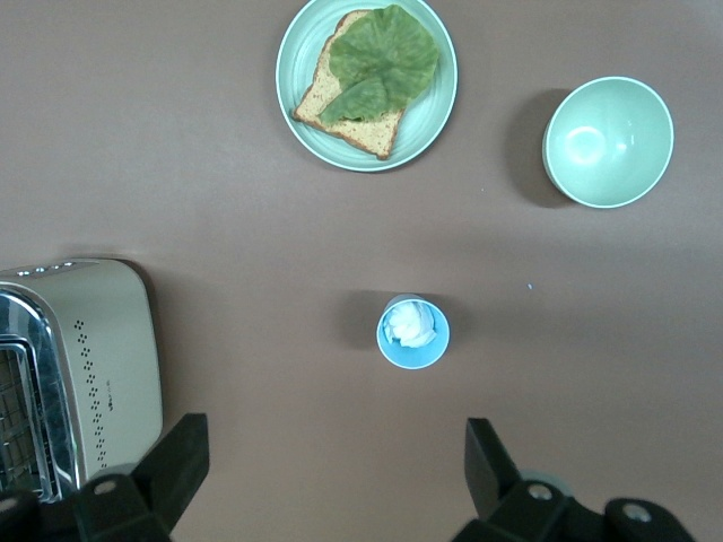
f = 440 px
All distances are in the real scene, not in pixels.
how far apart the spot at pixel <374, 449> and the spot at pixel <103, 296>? 37.5 cm
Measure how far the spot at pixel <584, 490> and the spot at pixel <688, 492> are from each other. 13.9 cm
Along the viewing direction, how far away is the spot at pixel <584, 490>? 58.6 cm
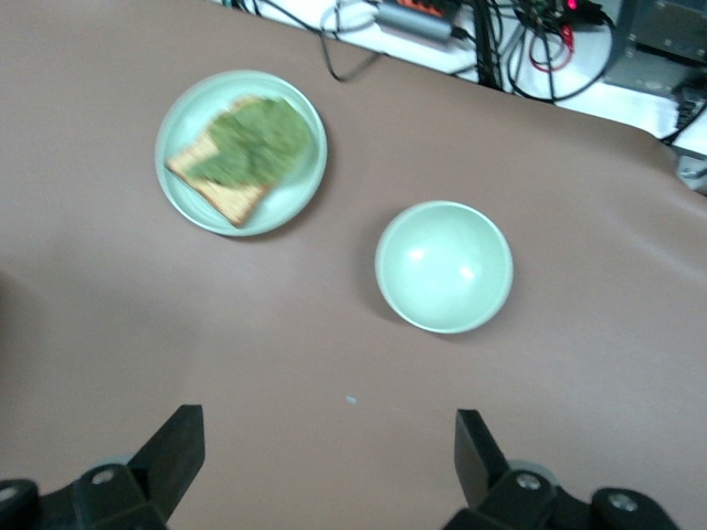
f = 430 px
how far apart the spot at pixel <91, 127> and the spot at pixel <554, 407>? 65.0 cm
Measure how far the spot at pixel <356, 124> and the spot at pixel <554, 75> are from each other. 25.2 cm
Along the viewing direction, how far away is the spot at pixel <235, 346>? 49.3 cm
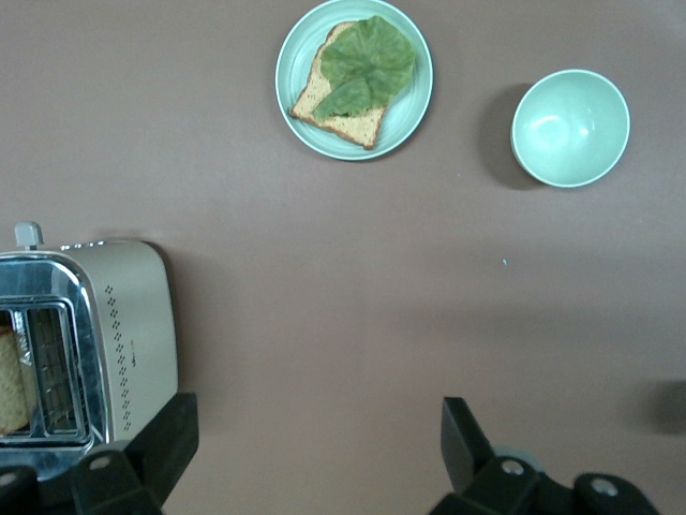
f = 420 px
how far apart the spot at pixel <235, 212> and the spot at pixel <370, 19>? 30.3 cm
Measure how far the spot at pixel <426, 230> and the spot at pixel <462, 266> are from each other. 7.1 cm
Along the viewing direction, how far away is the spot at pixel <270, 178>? 56.9 cm
